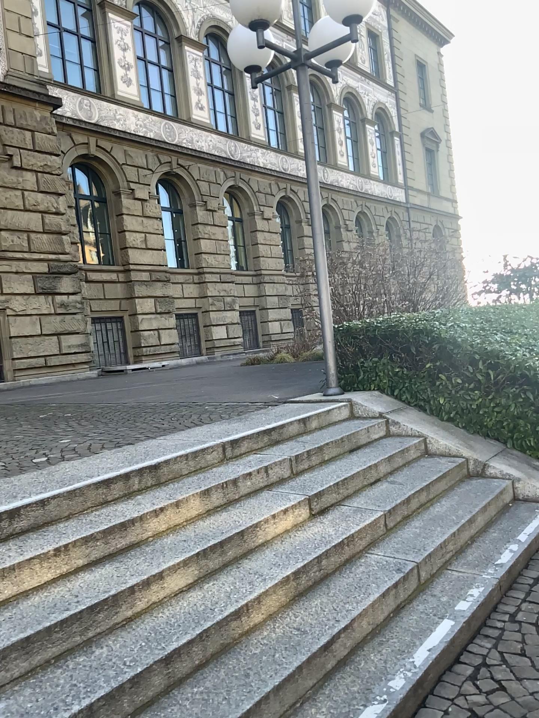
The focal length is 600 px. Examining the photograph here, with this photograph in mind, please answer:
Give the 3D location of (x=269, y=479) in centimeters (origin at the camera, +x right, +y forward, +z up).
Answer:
(1, 387, -83)

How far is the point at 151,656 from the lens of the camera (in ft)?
7.29

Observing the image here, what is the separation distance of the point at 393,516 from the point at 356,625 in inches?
44.7

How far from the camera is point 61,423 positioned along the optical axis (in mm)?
4992

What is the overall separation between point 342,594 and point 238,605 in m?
0.58

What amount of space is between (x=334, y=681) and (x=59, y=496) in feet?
5.28

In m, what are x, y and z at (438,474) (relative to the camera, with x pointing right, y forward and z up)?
(1.24, 4.36, -0.90)

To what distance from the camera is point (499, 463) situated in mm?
4742

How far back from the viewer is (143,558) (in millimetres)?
2770

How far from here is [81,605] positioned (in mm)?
2369

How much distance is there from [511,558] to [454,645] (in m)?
0.93

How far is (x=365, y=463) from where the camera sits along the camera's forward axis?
431cm

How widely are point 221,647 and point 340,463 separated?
1999 mm

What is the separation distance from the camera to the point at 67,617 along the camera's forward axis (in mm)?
2314

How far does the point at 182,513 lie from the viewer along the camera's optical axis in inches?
127

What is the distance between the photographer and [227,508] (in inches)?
135

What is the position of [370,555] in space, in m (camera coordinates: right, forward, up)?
(0.56, 3.29, -1.13)
